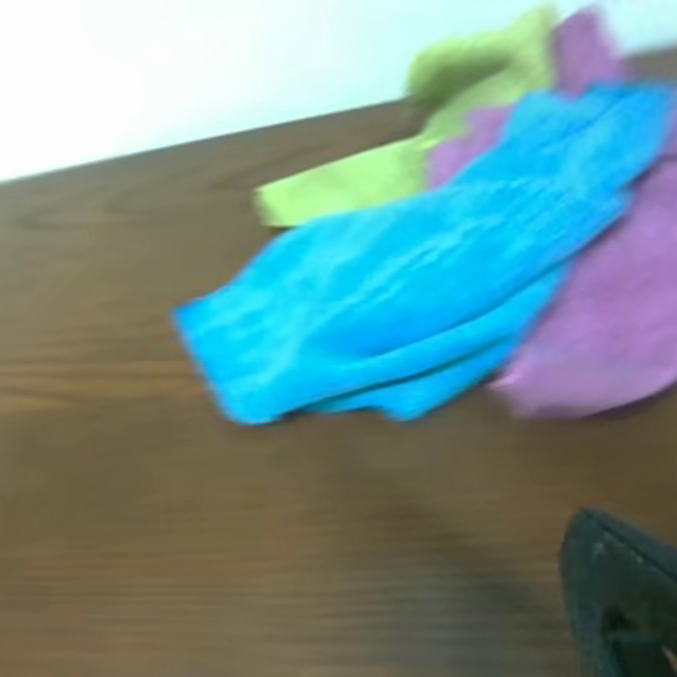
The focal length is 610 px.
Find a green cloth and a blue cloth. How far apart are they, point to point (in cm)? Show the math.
Green cloth: pixel (474, 72), depth ≈ 44.0 cm
Blue cloth: pixel (386, 301), depth ≈ 29.4 cm
Difference across the image ≈ 19.9 cm
Depth difference = 44.0 - 29.4 = 14.6 cm
Total distance = sqrt(difference across the image^2 + depth difference^2) = sqrt(19.9^2 + 14.6^2) = 24.7 cm
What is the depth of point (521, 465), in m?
0.266
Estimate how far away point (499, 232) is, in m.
0.288
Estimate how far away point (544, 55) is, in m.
0.397
